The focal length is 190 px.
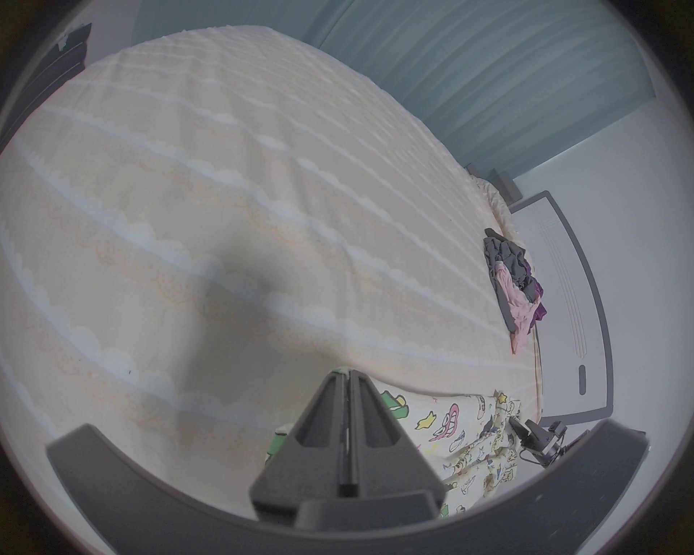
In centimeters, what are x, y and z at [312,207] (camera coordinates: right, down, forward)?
(-3.2, -6.7, 17.2)

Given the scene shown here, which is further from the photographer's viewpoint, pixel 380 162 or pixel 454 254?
pixel 454 254

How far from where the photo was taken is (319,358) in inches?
5.10

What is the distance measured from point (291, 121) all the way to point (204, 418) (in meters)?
0.31

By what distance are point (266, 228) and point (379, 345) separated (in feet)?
0.46

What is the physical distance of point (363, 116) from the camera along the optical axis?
1.111 ft

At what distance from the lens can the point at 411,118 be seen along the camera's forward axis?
0.65 m

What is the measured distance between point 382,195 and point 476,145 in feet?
4.89

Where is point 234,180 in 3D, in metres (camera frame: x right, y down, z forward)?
(-0.095, -0.082, 0.133)

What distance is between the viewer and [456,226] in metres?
0.40

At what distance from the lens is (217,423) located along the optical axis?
78mm

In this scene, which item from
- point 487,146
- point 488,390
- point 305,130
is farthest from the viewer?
point 487,146

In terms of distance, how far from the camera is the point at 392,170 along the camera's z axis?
0.983ft

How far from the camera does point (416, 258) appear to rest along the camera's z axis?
0.794 feet

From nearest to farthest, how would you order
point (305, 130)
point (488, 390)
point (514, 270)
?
point (305, 130) → point (488, 390) → point (514, 270)

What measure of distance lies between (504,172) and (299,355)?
2.00 m

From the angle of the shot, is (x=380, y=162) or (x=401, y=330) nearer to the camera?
(x=401, y=330)

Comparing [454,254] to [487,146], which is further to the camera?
[487,146]

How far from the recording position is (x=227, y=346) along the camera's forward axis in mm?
98

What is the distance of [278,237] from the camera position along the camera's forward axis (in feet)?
0.47

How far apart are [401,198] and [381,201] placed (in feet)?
0.19

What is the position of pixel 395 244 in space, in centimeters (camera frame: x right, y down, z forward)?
(6.0, -4.2, 22.5)

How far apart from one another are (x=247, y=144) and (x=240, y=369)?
0.20m
